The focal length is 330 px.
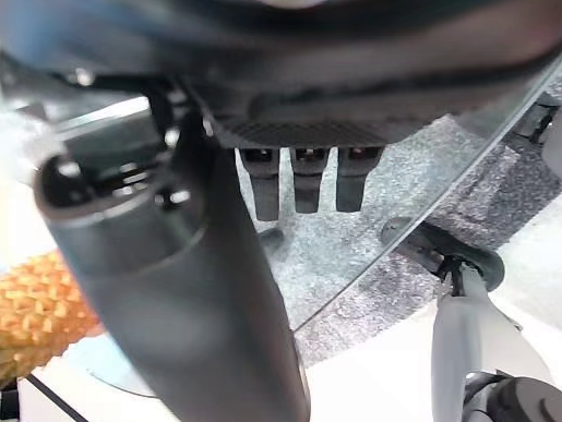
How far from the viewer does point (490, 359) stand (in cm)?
28.3

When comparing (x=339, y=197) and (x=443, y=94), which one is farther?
(x=339, y=197)

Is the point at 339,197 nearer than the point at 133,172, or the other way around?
the point at 133,172

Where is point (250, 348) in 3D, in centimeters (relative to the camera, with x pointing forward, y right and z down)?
(6.6, -0.6, 2.8)

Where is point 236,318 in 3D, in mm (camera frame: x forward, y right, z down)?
(62, -9, 21)

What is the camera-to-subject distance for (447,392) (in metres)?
0.272

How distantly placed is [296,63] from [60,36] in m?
0.031

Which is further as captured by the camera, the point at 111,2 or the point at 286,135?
the point at 286,135

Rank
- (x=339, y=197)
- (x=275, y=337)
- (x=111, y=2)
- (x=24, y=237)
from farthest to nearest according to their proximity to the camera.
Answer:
(x=24, y=237) → (x=339, y=197) → (x=275, y=337) → (x=111, y=2)

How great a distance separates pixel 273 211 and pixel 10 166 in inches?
13.81

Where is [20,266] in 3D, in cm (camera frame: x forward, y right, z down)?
(29.8, -24.0, 5.1)

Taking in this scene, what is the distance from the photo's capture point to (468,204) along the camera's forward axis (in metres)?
0.591

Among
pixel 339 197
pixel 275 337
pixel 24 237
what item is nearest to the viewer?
pixel 275 337

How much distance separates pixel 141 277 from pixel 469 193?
63.8cm

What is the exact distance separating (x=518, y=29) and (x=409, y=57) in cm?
1.4

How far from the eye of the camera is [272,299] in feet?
0.231

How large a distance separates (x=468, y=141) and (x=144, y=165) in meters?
0.215

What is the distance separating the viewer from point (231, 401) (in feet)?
0.232

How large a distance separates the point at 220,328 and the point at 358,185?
103 mm

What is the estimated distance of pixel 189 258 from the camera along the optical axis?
55 mm

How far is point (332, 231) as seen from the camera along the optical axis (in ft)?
0.869

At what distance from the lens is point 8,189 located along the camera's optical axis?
13.06 inches

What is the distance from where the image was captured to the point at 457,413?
0.246m
